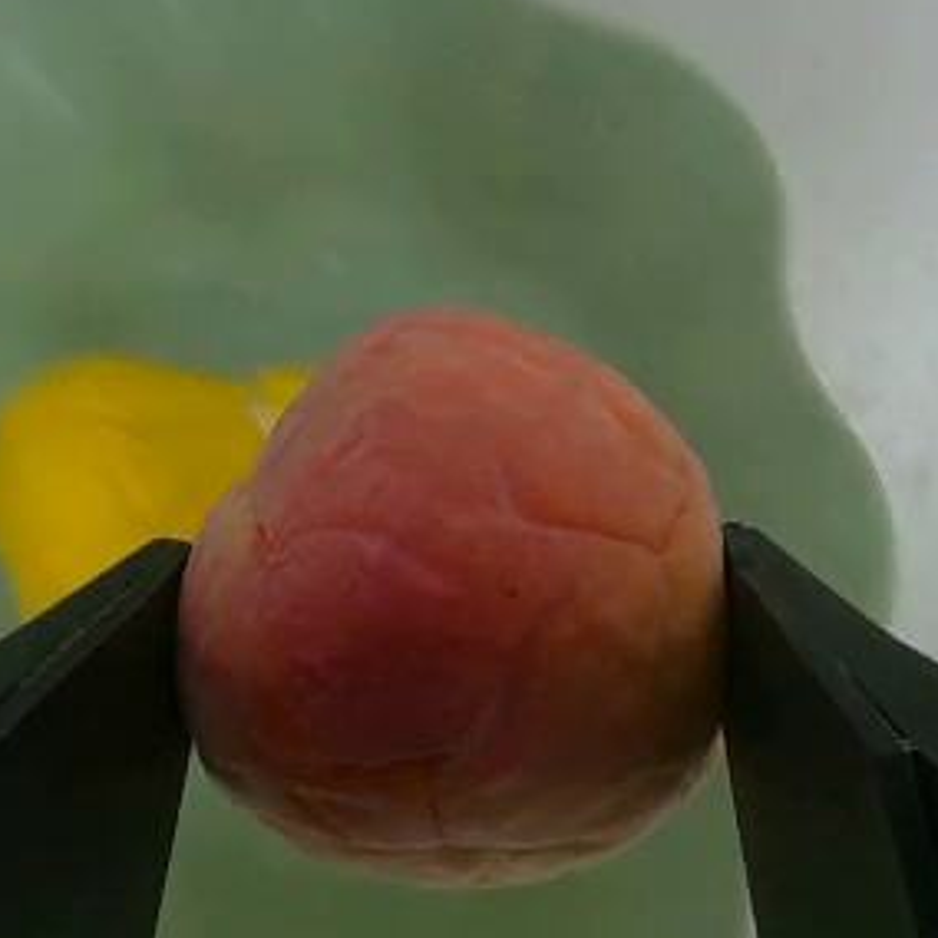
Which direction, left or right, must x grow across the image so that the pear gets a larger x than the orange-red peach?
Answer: Left
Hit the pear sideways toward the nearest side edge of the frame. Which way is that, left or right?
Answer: Left
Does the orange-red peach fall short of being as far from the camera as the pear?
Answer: Yes
